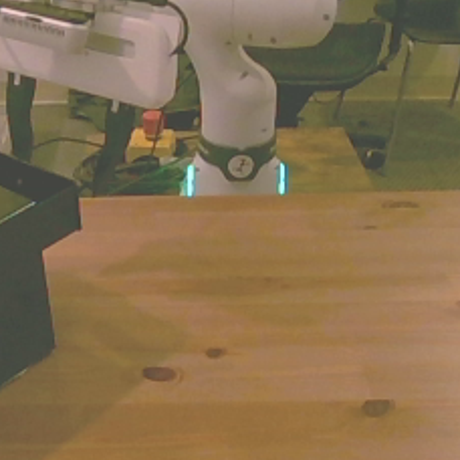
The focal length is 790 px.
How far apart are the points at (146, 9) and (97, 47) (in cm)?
5.4
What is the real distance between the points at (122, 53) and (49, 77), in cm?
7.9
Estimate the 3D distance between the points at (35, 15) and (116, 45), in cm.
8.6
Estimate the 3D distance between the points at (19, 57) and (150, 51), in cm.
13.8
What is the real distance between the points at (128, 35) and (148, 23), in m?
0.022
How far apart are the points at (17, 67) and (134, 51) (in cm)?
12.5
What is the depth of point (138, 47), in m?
0.670
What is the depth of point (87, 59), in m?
0.697
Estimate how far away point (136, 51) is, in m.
0.675
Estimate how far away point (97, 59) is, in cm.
69.2
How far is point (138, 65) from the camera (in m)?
0.675
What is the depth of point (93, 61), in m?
0.695
